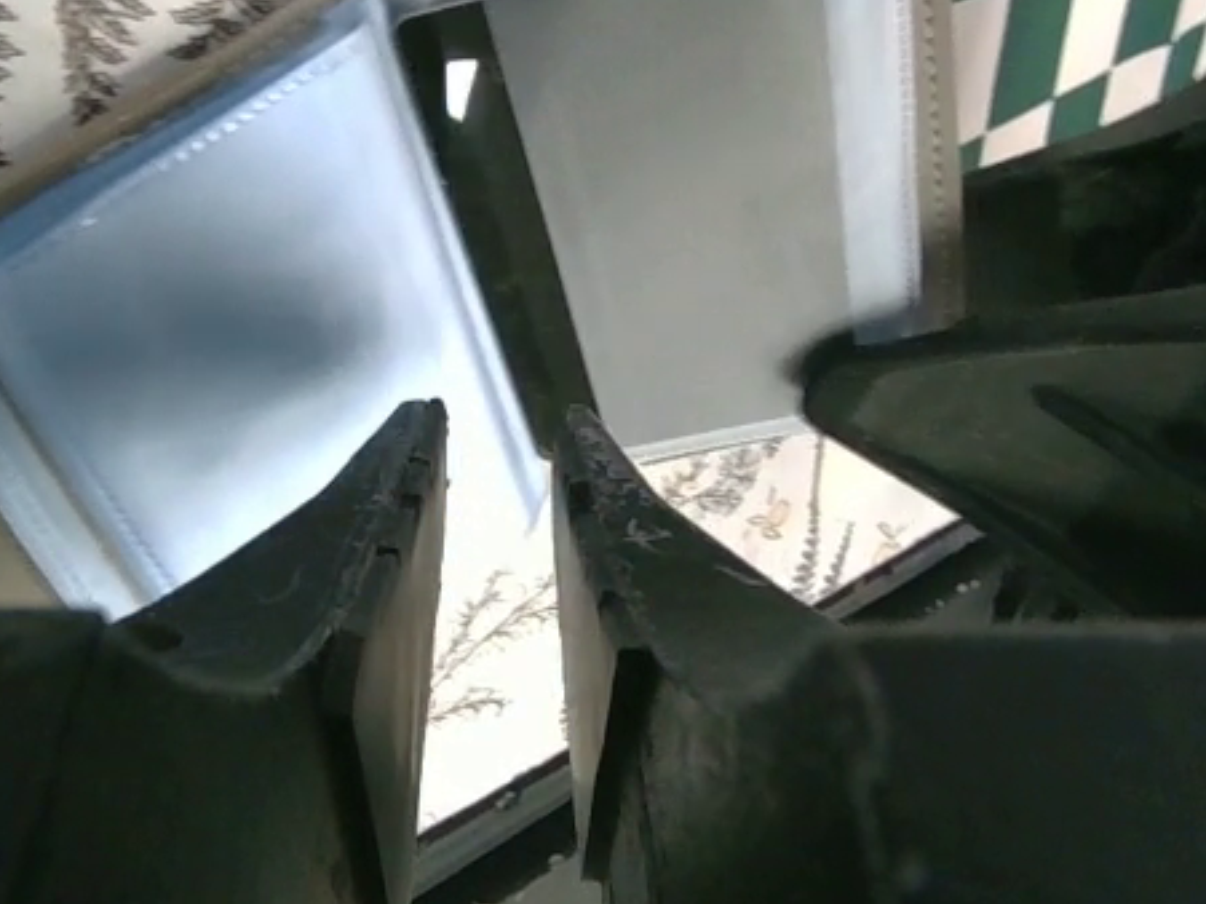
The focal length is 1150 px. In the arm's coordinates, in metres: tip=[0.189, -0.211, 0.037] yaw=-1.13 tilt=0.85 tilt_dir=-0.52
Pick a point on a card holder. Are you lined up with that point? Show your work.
Card holder: pixel (177, 274)
Where the gripper would land, going straight down: (406, 377)
Offset right in the image ≈ -0.030 m
Offset up in the image ≈ 0.024 m
Image right, in the arm's axes = (cos(yaw), sin(yaw)) = (cos(-1.13), sin(-1.13)) = (0.427, -0.904)
Image up, in the arm's axes = (-sin(yaw), cos(yaw)) = (0.904, 0.427)
Move = offset right × image right + offset up × image up = -0.030 × (0.427, -0.904) + 0.024 × (0.904, 0.427) = (0.009, 0.037) m
Goal = tip + move = (0.189, -0.211) + (0.009, 0.037) = (0.198, -0.174) m
Distance to move = √(0.009² + 0.037²) = 0.038 m
Lined up (within 0.02 m)? 0.038 ≥ 0.02, so no
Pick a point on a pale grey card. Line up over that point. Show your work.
Pale grey card: pixel (712, 164)
Where the gripper would land, going straight down: (406, 377)
Offset right in the image ≈ 0.040 m
Offset up in the image ≈ 0.026 m
Image right, in the arm's axes = (cos(yaw), sin(yaw)) = (cos(-1.13), sin(-1.13)) = (0.427, -0.904)
Image up, in the arm's axes = (-sin(yaw), cos(yaw)) = (0.904, 0.427)
Move = offset right × image right + offset up × image up = 0.040 × (0.427, -0.904) + 0.026 × (0.904, 0.427) = (0.041, -0.025) m
Goal = tip + move = (0.189, -0.211) + (0.041, -0.025) = (0.230, -0.236) m
Distance to move = √(0.041² + (-0.025)²) = 0.048 m
Lined up before the move (within 0.02 m)? 0.048 ≥ 0.02, so no
